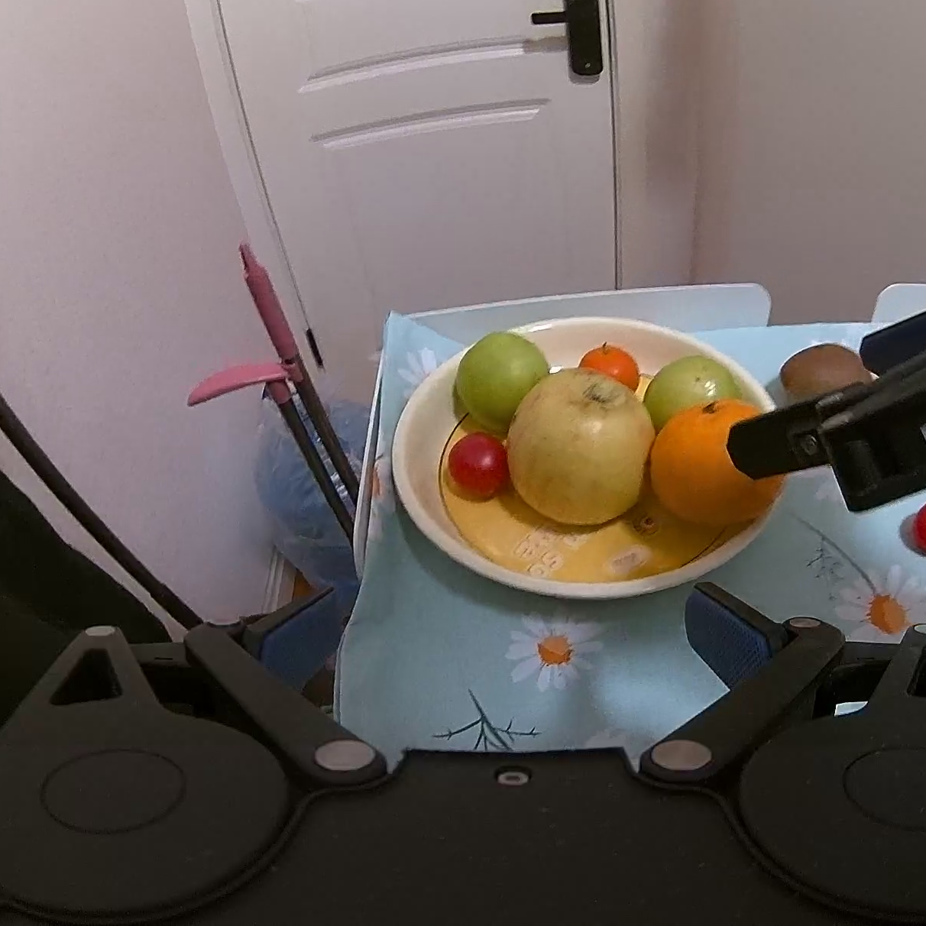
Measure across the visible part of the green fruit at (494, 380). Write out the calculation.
Real size ≈ 5.1 cm
Endpoints: (470, 414), (525, 338)
Size in pixels = √((525 - 470)² + (414 - 338)²) = 94 px
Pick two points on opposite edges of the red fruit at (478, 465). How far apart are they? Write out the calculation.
Real size ≈ 3.2 cm
Endpoints: (478, 432), (478, 496)
Size in pixels = 496 - 432 = 64 px
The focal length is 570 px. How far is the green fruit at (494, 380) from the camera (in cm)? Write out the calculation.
Distance = focal length × real size / size in pixels = 570 × 5.1 / 94 = 30.9 cm
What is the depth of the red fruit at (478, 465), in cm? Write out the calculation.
Distance = focal length × real size / size in pixels = 570 × 3.2 / 64 = 28.5 cm
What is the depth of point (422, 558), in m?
0.270
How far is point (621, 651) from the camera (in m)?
0.235
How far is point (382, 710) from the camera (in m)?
0.215
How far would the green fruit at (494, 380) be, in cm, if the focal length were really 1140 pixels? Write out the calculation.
Distance = focal length × real size / size in pixels = 1140 × 5.1 / 94 = 61.9 cm
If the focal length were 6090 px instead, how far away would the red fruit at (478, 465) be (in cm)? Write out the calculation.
Distance = focal length × real size / size in pixels = 6090 × 3.2 / 64 = 304.5 cm
